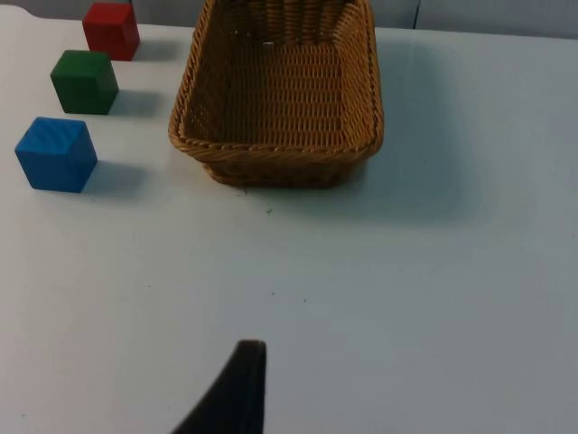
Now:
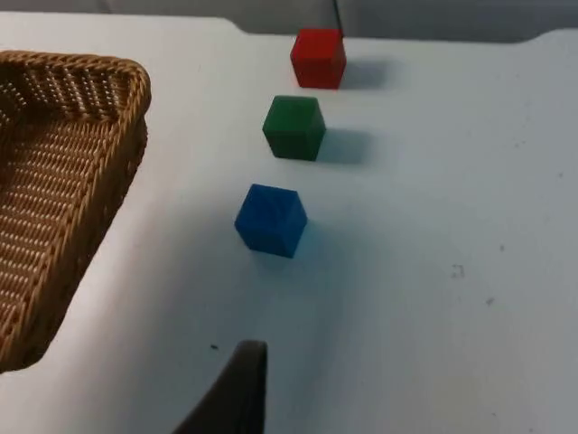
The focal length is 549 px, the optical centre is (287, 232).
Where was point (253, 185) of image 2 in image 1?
[37, 118]
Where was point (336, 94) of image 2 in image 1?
[129, 63]
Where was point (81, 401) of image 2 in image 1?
out of view
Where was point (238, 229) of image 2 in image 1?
[20, 157]
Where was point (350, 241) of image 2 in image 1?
[143, 176]
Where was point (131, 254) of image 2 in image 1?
out of view
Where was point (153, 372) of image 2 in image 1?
out of view
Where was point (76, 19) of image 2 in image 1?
out of view
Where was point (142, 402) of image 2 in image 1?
out of view
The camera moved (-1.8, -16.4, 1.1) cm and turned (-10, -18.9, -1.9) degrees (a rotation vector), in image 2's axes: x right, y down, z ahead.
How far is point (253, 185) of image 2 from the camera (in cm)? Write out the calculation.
Match in image 1: (37, 118)
Lens distortion: small
With the camera's turn undone = (37, 118) rotated by (10, 18.9, 1.9) degrees = (232, 22)
Parallax in y = 22 - 185 = -163 px
Pixels from centre = 22 - 232 = -210 px
Depth = (focal length * move down - pixels from centre * move ahead) / parallax = (549 * (-16.4) - (-210) * 1.1) / (-163) = (-9003.6 - (-231)) / (-163) = -8772.6 / (-163) = 53.8 cm
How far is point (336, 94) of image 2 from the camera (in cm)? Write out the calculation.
Match in image 1: (129, 63)
Lens distortion: small
With the camera's turn undone = (129, 63) rotated by (10, 18.9, 1.9) degrees = (318, -43)
Parallax in y = -43 - 94 = -137 px
Pixels from centre = -43 - 232 = -275 px
Depth = (focal length * move down - pixels from centre * move ahead) / parallax = (549 * (-16.4) - (-275) * 1.1) / (-137) = (-9003.6 - (-302.5)) / (-137) = -8701.1 / (-137) = 63.5 cm
